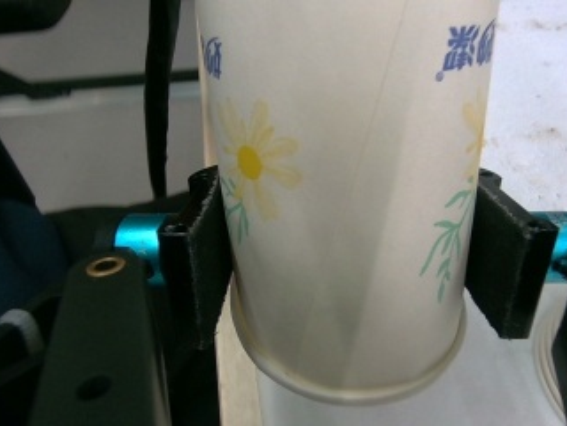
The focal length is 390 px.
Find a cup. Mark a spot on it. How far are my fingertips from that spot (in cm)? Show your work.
Where the fingertips would meet: at (340, 235), depth ≈ 11.2 cm
Cup: at (342, 178), depth ≈ 7.2 cm
Forward = object depth - fingertip depth = 7.2 - 11.2 = -4.0 cm
Right of the fingertips ≈ -0.3 cm
Down from the fingertips ≈ -1.3 cm
Total distance = sqrt(forward^2 + right^2 + down^2) = sqrt((-4.0)^2 + (-0.3)^2 + (-1.3)^2) = 4.2 cm
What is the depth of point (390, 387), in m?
0.088
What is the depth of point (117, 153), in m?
1.137
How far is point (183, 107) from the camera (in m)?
1.258
